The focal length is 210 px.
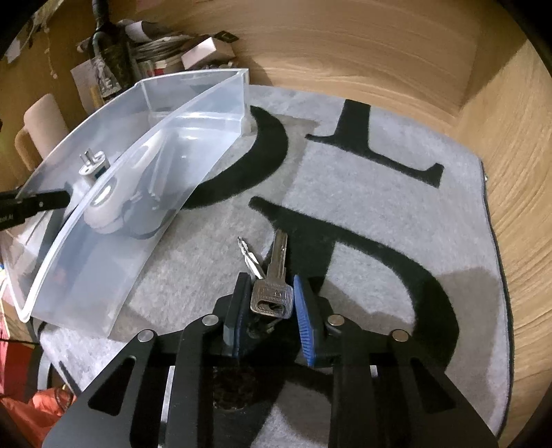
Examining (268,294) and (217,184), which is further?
(217,184)

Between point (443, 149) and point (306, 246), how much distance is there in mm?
242

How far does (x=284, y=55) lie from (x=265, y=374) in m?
0.436

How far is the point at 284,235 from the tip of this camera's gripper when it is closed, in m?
0.037

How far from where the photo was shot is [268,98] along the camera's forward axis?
277 mm

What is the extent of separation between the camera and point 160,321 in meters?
0.112

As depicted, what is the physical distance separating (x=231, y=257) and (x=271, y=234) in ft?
0.104

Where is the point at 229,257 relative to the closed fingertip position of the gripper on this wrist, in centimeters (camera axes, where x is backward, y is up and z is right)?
(-0.9, 1.8, -2.8)

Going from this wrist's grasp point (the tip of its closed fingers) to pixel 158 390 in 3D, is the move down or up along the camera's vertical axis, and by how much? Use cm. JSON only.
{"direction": "down", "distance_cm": 1.8}

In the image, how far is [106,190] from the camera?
0.083 meters

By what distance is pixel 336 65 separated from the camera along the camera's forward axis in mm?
273

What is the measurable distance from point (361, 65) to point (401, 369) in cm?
39.8

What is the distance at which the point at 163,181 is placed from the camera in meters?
0.131

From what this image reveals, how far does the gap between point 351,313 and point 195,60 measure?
419mm

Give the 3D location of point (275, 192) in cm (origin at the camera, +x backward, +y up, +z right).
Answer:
(-17.1, 3.0, 0.4)

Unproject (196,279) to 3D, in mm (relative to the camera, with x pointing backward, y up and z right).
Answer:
(-129, -32, -48)

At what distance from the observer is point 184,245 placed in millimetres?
144

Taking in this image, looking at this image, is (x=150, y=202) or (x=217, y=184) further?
(x=217, y=184)

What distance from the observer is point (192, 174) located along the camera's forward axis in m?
0.164

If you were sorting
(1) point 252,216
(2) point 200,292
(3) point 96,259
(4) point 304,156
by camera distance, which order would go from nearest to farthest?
(3) point 96,259 < (2) point 200,292 < (1) point 252,216 < (4) point 304,156

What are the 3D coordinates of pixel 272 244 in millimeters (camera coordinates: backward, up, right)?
(-144, -10, 1)

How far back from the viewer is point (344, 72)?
27.9 cm

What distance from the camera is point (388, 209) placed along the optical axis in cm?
16.1

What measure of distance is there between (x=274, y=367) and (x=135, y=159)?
138mm

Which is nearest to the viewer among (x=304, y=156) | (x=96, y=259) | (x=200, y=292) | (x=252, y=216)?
(x=96, y=259)

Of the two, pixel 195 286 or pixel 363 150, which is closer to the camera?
pixel 195 286

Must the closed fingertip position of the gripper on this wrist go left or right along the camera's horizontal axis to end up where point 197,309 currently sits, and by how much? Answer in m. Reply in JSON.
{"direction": "left", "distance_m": 0.045}
